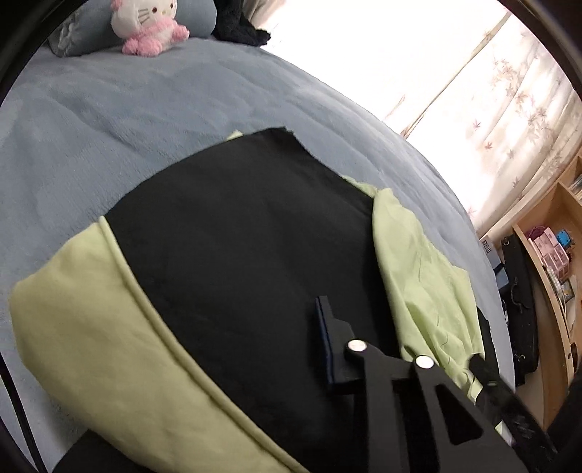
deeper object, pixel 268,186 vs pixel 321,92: pixel 321,92
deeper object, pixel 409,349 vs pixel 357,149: pixel 357,149
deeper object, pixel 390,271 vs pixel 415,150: pixel 415,150
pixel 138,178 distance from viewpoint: 12.6 cm
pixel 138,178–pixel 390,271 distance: 18.7 cm
